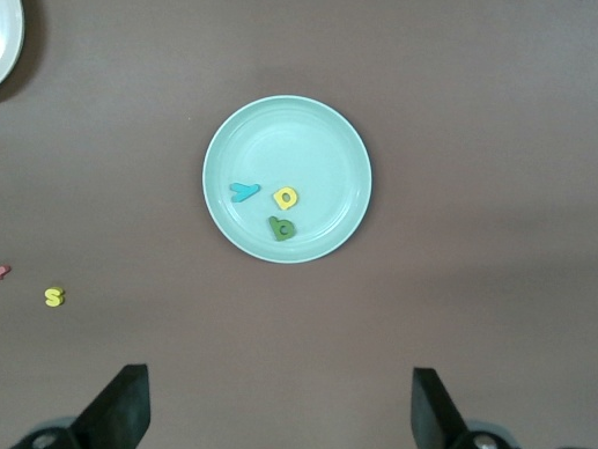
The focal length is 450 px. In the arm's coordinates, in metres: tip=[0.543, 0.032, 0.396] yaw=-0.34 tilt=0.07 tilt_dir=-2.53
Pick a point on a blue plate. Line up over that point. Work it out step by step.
Blue plate: at (281, 142)
Going straight down, the gripper lands at: (314, 209)
Gap right in the image ~ -0.038 m
Gap up in the image ~ 0.081 m
Image right, in the arm's axes = (cos(yaw), sin(yaw)) = (cos(-0.34), sin(-0.34)) = (0.943, -0.333)
Image up, in the arm's axes = (-sin(yaw), cos(yaw)) = (0.333, 0.943)
Move = gap right * image right + gap up * image up = -0.038 * (0.943, -0.333) + 0.081 * (0.333, 0.943) = (-0.009, 0.089) m
New position = tip + move = (0.543, 0.032) + (-0.009, 0.089) = (0.534, 0.121) m
Distance to move = sqrt((-0.009)**2 + 0.089**2) = 0.089 m
Lined up to begin with (within 0.02 m)? 0.089 >= 0.02, so no
